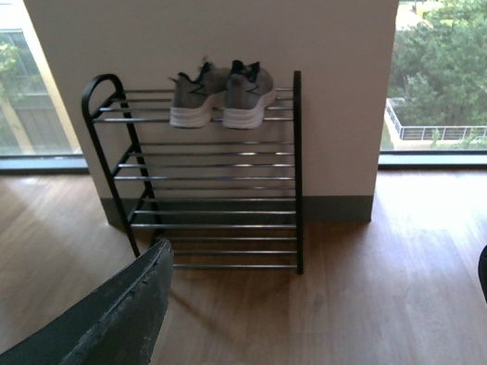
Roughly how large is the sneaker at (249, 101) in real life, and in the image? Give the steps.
True span ≈ 14.3 cm
Edge pixels: (246, 127), (254, 63)
Span in pixels = √((254 − 246)² + (127 − 63)²) = 64 px
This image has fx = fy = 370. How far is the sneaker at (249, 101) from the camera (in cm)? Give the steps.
Depth = focal length × true span ÷ span in pixels = 370 × 14.3 ÷ 64 = 82.7 cm
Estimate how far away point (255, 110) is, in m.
0.801
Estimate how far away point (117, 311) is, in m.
0.073
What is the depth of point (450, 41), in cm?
131.5
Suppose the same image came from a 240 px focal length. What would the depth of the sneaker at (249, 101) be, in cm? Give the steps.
Depth = focal length × true span ÷ span in pixels = 240 × 14.3 ÷ 64 = 53.6 cm
